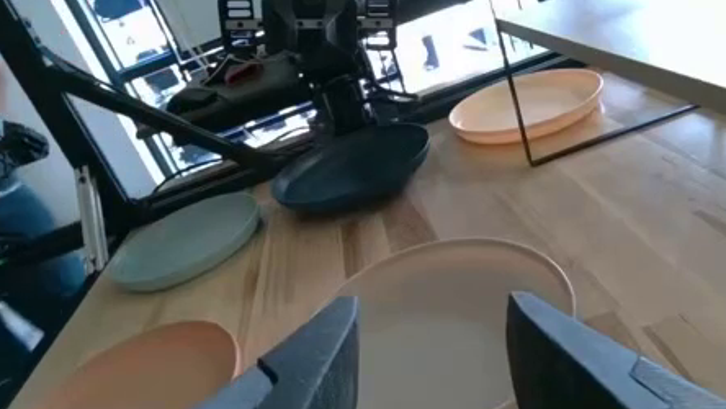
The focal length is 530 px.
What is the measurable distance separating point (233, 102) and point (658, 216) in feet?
2.90

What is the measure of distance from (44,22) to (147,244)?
3.10m

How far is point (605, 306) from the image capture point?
0.33 meters

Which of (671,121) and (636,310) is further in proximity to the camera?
(671,121)

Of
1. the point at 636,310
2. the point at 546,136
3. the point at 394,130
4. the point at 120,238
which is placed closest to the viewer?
the point at 636,310

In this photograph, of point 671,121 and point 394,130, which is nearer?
point 671,121

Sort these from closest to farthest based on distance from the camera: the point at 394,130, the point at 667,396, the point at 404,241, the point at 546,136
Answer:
the point at 667,396, the point at 404,241, the point at 546,136, the point at 394,130

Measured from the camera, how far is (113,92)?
732 millimetres

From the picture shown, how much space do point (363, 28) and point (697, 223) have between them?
1.243 ft

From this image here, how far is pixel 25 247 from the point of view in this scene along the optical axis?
816 millimetres

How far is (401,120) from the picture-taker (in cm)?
75.5

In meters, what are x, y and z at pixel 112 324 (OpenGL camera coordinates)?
(-0.253, -0.121, -0.537)

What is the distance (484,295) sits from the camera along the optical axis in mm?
378

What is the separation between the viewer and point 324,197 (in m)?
0.63

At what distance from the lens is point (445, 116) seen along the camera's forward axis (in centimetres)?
75.7

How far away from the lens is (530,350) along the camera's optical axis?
0.09 meters

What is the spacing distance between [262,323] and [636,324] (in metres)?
0.29

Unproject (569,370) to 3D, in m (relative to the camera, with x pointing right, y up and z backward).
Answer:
(0.030, -0.024, -0.074)

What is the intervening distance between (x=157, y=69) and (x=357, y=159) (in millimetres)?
3189

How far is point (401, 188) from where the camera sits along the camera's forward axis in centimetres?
58.7

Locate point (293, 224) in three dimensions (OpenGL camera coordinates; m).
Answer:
(-0.077, -0.023, -0.601)

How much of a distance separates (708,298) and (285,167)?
0.52 meters

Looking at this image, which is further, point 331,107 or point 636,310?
point 331,107
